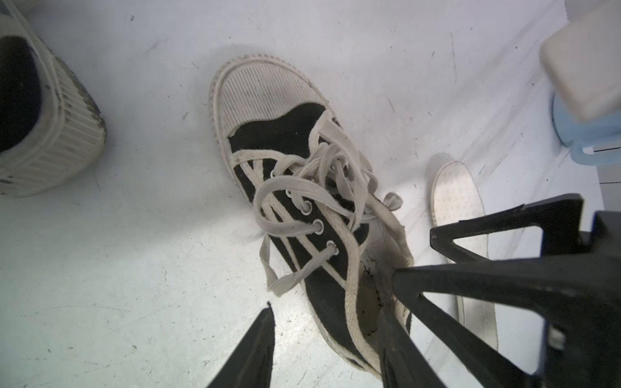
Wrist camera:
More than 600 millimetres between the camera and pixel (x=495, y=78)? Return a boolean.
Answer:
false
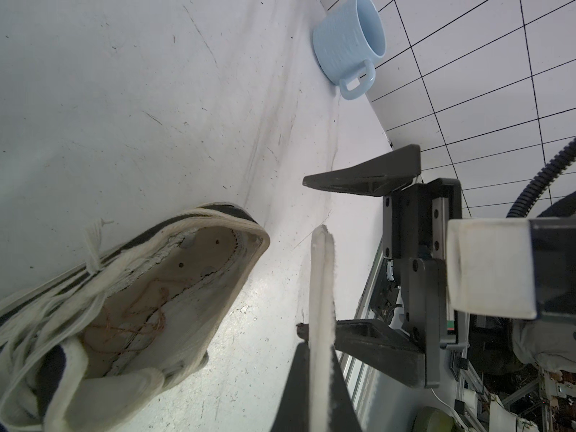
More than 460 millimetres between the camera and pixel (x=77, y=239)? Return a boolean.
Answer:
false
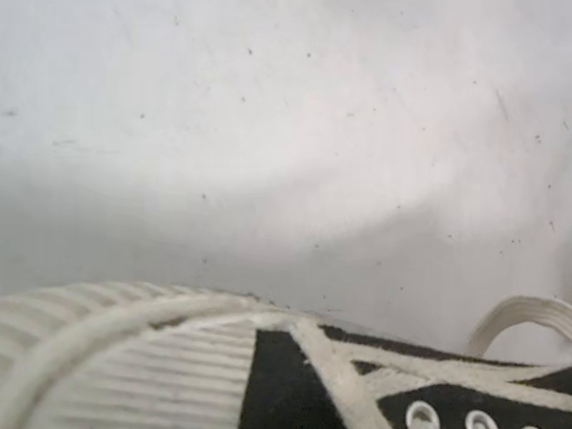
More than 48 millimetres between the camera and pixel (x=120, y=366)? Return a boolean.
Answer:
true
